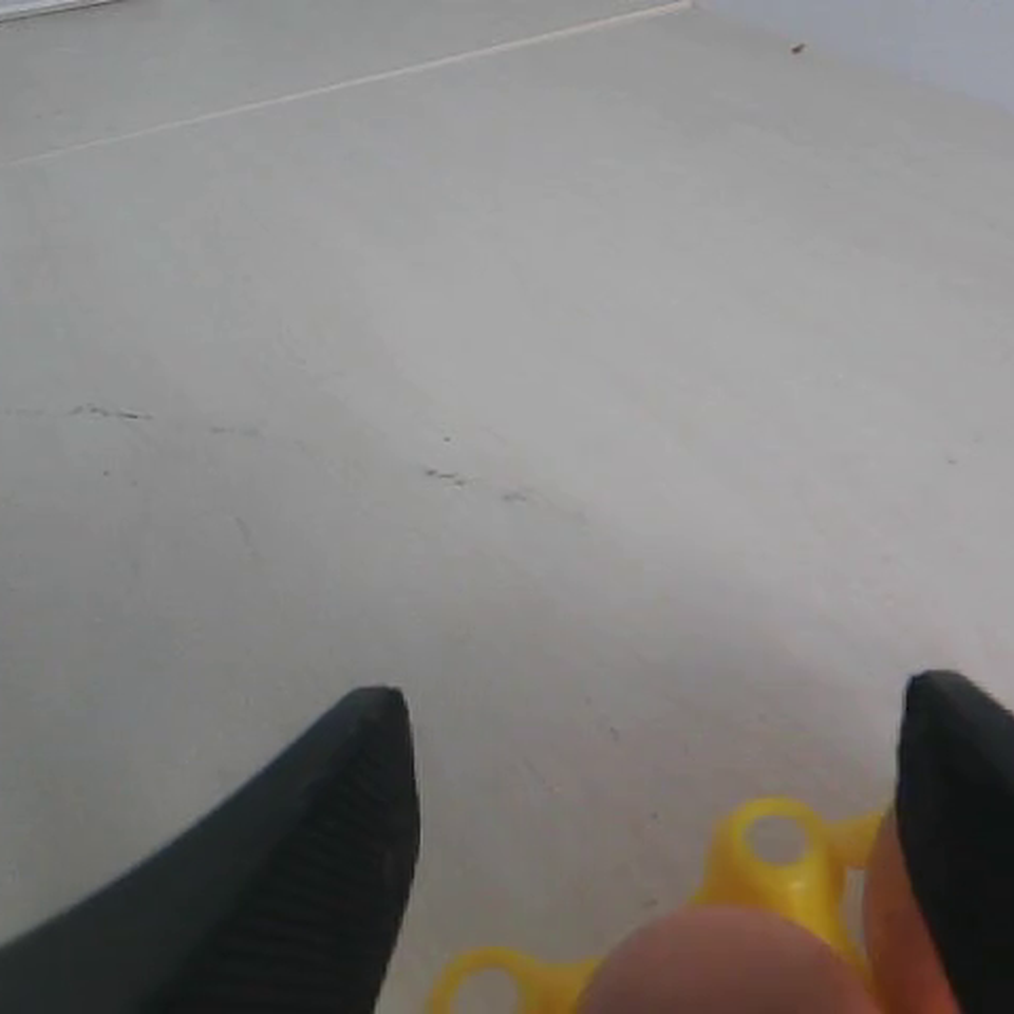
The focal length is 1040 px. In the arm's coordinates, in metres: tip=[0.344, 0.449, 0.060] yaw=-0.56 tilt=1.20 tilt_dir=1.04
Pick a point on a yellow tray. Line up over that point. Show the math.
Yellow tray: pixel (835, 856)
Going straight down, the gripper lands: below the picture
Gap right in the picture ≈ 0.026 m
Gap up in the picture ≈ 0.014 m
Picture right, in the arm's axes = (cos(yaw), sin(yaw)) = (cos(-0.56), sin(-0.56)) = (0.847, -0.531)
Picture up, in the arm's axes = (-sin(yaw), cos(yaw)) = (0.531, 0.847)
Move = gap right * picture right + gap up * picture up = 0.026 * (0.847, -0.531) + 0.014 * (0.531, 0.847) = (0.029, -0.002) m
Goal = tip + move = (0.344, 0.449) + (0.029, -0.002) = (0.373, 0.447) m
Distance to move = sqrt(0.029^2 + (-0.002)^2) = 0.029 m
Lined up before the move (within 0.02 m)? 0.029 >= 0.02, so no
